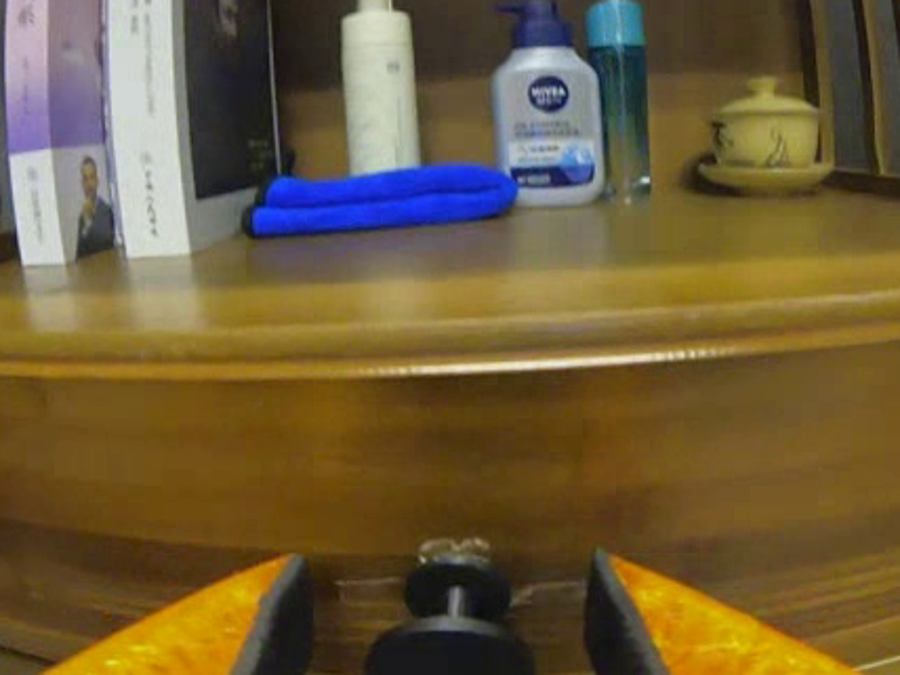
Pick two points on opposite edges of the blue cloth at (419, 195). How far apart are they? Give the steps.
Real size ~ 13.3 cm
Edge pixels: (254, 209), (516, 188)
Apparent size = sqrt((516 - 254)**2 + (209 - 188)**2) = 263 px
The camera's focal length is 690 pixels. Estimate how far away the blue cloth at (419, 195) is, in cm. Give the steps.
Distance = focal length * real size / apparent size = 690 * 13.3 / 263 = 34.9 cm
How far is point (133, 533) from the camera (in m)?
0.165
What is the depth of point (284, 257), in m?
0.269
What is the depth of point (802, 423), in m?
0.154
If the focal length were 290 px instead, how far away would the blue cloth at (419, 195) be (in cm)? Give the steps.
Distance = focal length * real size / apparent size = 290 * 13.3 / 263 = 14.7 cm
